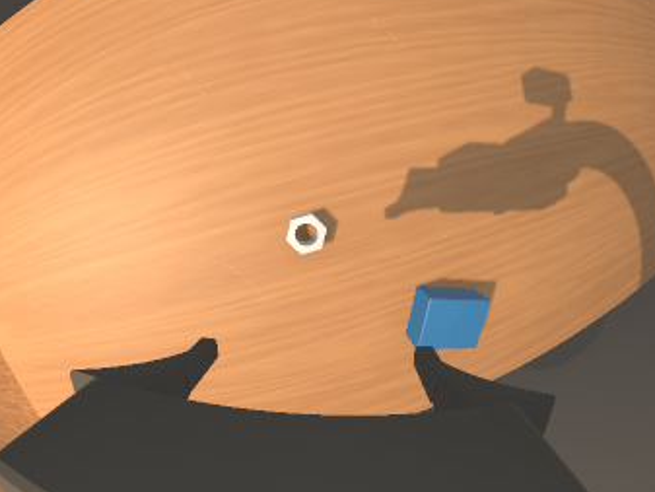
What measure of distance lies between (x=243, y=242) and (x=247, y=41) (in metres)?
0.188

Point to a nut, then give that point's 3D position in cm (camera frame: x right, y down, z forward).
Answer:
[310,246], at (-1.5, 0.0, 28.9)

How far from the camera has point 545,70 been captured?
0.951 feet

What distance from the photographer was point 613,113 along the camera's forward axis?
0.313 metres

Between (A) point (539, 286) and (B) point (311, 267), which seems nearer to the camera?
(B) point (311, 267)

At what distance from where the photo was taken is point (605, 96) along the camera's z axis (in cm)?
30.6

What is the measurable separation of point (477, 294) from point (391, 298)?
3.63 inches

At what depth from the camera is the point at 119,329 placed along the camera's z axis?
30.5 cm

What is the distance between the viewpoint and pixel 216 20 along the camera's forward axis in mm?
245

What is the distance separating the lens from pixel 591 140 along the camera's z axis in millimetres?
318

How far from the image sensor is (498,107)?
29.5cm

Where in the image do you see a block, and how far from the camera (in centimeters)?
[448,317], 30.2 centimeters

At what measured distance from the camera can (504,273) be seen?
13.44 inches

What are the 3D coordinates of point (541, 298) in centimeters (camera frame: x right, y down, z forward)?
(27.5, 7.3, 35.9)

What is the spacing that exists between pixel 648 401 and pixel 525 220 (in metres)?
0.546

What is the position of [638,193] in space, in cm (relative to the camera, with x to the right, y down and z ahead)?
(49.4, -7.1, 35.0)

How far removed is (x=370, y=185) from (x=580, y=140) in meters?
0.293
